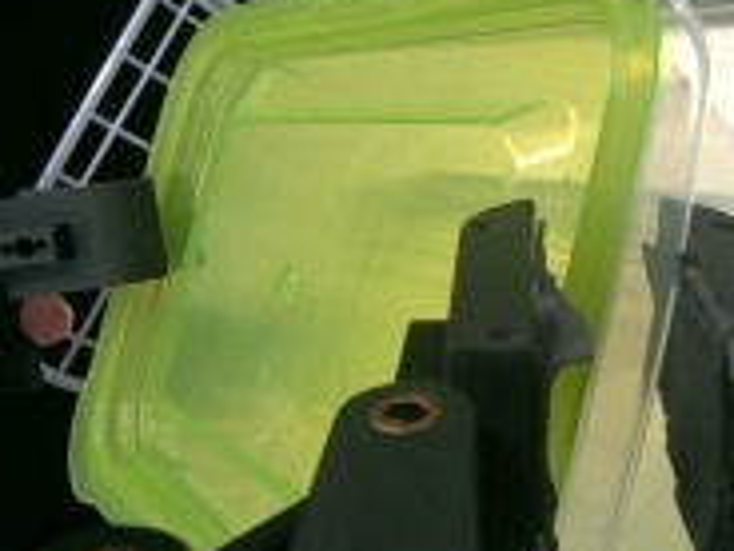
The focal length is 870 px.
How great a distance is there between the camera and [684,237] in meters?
0.09

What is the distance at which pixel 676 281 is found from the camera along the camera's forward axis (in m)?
0.09

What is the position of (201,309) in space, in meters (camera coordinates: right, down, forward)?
(-0.036, 0.007, 0.210)

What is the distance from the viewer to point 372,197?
179 millimetres

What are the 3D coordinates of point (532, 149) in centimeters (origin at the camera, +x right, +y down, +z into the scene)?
(2.7, -2.1, 13.9)

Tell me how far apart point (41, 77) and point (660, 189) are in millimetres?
1101

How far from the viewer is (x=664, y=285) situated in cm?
8.9

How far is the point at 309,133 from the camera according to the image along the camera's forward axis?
0.20m

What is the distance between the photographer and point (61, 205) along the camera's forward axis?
208 millimetres

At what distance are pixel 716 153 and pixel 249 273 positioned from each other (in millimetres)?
106

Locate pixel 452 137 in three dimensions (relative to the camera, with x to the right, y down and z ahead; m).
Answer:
(0.017, -0.026, 0.162)

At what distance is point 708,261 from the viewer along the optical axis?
0.09 meters

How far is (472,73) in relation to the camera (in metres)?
0.16

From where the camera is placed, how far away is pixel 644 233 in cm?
8.9
